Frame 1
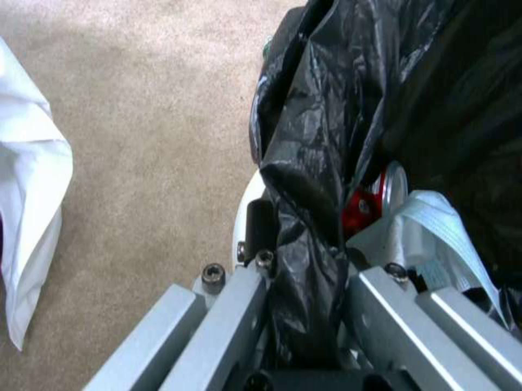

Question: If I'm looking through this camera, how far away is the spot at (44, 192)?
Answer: 35.3 centimetres

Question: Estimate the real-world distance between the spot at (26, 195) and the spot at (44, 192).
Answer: 2.2 centimetres

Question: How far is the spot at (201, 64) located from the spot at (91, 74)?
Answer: 28.4 centimetres

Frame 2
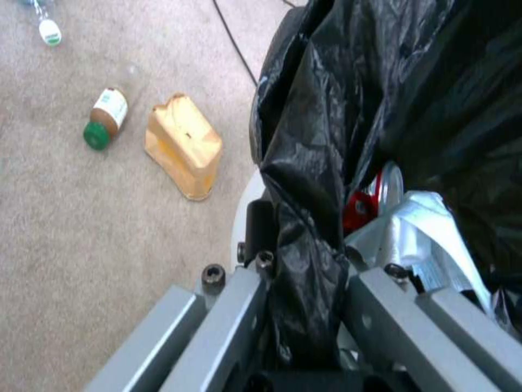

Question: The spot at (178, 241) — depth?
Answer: 51.0 centimetres

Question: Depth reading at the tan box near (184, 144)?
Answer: 51.1 centimetres

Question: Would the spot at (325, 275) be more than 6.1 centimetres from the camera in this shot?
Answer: yep

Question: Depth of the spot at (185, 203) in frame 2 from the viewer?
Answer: 55.2 centimetres

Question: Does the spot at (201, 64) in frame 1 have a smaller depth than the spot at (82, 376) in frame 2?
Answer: nope

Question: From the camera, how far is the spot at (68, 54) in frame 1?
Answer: 71.5 centimetres

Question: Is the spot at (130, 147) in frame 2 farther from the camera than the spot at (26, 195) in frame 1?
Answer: yep

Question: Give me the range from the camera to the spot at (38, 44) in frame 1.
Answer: 71.7 centimetres

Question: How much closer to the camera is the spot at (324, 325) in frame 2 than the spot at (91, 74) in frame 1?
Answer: 59.7 centimetres

